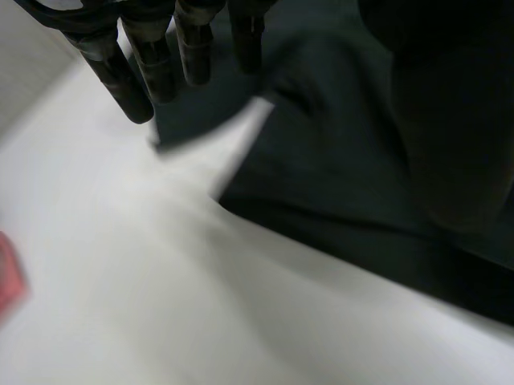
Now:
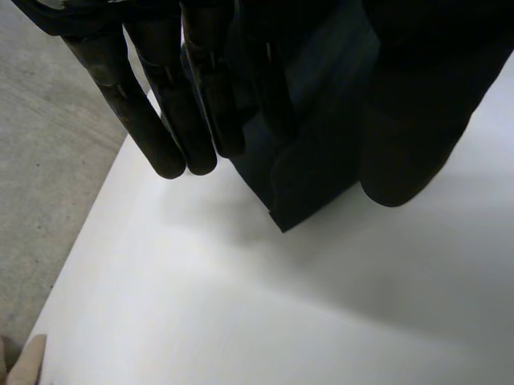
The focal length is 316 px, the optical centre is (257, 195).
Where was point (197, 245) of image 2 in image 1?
[116, 148]
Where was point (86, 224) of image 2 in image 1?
[36, 110]
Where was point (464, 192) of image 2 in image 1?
[225, 157]
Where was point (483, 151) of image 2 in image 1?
[240, 145]
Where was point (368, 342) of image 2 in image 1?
[169, 202]
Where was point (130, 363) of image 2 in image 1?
[56, 200]
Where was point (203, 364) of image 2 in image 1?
[99, 203]
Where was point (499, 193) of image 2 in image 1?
[234, 161]
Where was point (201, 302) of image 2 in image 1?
[108, 177]
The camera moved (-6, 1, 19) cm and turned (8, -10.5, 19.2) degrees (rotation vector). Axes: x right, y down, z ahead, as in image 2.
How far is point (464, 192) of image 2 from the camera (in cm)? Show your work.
In image 1: (225, 157)
Lens distortion: small
Corrected for the turn = (225, 157) rotated by (-8, 10.5, -19.2) degrees = (279, 204)
Parallax in x = 279 - 464 = -185 px
Pixels from centre = 279 - 257 = 22 px
Depth = (focal length · move right - pixels from centre · move ahead) / parallax = (316 · (-6) - 22 · 19) / (-185) = (-1896 - 418) / (-185) = -2314 / (-185) = 12.5 cm
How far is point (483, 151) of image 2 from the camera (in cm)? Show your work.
In image 1: (240, 145)
Lens distortion: small
Corrected for the turn = (240, 145) rotated by (-8, 10.5, -19.2) degrees = (289, 187)
Parallax in x = 289 - 483 = -194 px
Pixels from centre = 289 - 257 = 32 px
Depth = (focal length · move right - pixels from centre · move ahead) / parallax = (316 · (-6) - 32 · 19) / (-194) = (-1896 - 608) / (-194) = -2504 / (-194) = 12.9 cm
